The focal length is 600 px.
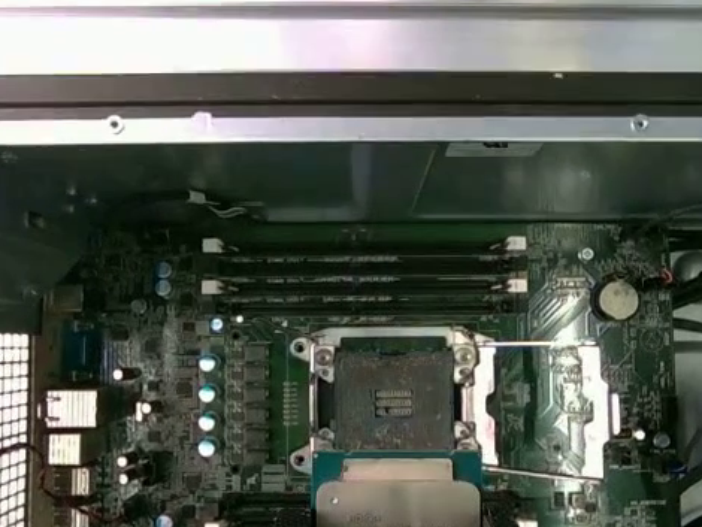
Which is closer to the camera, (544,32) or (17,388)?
(17,388)

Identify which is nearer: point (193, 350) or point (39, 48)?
point (193, 350)

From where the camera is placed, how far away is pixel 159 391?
0.968 ft

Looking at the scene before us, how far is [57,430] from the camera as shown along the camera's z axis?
0.265 metres

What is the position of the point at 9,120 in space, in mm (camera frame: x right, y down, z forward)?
(-89, -37, 158)

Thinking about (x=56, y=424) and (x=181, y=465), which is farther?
(x=181, y=465)

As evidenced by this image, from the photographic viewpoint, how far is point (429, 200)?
266mm

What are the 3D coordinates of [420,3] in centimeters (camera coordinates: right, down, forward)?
(3.8, -14.2, 33.1)

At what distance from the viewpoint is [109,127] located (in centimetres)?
15.8

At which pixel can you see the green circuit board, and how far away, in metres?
(559, 296), 0.299 metres

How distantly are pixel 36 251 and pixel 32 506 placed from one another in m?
0.117

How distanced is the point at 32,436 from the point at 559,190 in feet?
0.827

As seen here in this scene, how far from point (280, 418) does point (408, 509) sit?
153mm

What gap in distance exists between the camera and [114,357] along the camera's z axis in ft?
0.975

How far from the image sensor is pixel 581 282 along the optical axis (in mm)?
300

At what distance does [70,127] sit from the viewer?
158 millimetres

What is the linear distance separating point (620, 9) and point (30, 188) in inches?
12.11

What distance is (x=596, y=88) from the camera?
156 mm

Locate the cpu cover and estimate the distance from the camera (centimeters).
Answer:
(559, 406), 29.1 centimeters
